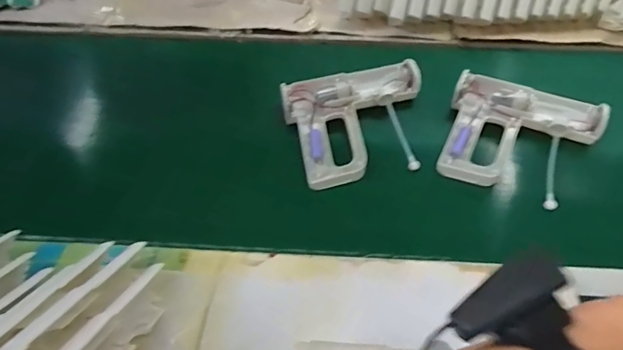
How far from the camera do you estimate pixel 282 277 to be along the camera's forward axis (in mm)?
569

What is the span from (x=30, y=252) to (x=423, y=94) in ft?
1.980

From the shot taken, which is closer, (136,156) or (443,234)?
(443,234)

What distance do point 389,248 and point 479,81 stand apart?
0.303 meters

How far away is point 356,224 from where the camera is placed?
0.675 m

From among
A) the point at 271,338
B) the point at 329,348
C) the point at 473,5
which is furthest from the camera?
the point at 473,5

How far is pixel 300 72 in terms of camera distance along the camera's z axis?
0.875 m

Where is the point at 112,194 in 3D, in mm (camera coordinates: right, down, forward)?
(-485, 47, 1156)

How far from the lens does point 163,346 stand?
53.3 cm

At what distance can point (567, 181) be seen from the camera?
650 millimetres

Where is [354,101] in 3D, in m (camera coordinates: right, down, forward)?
(0.067, -0.111, 0.693)

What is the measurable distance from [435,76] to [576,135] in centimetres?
24.2

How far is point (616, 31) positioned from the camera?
77.8 centimetres

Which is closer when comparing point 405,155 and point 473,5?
point 405,155

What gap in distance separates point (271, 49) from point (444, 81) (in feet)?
1.055

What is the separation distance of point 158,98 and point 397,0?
514 millimetres

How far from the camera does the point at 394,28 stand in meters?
0.794

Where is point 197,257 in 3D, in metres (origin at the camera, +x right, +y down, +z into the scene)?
(-0.143, 0.105, 0.593)

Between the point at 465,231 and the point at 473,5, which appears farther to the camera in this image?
the point at 473,5

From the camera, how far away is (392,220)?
0.644 meters

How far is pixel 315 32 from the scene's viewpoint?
81.1 centimetres

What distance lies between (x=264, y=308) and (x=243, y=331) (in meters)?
0.035

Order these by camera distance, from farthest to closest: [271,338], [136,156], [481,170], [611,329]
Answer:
1. [136,156]
2. [481,170]
3. [271,338]
4. [611,329]
